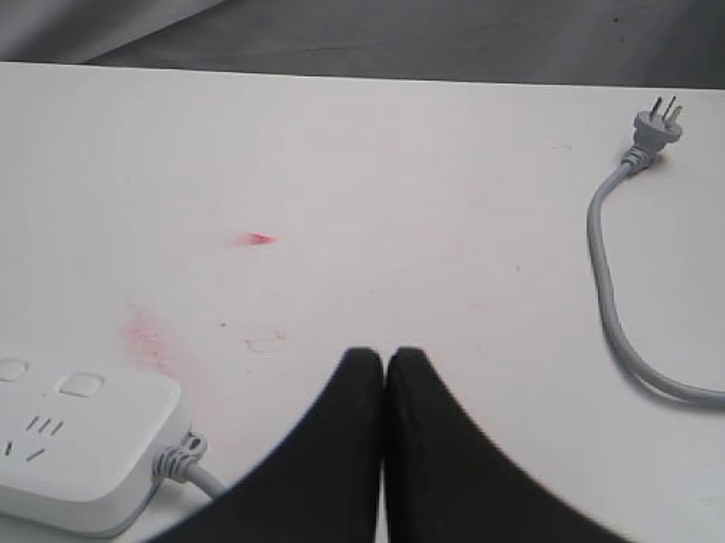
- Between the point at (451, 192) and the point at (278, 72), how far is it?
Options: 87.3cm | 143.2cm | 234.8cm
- 87.3cm
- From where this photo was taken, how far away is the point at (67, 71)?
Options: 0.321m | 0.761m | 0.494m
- 0.761m
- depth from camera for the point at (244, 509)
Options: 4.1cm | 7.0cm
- 7.0cm
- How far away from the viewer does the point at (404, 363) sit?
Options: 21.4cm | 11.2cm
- 11.2cm
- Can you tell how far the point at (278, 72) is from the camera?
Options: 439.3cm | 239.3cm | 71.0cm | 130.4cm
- 130.4cm
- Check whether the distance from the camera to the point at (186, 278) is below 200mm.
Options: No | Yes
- No
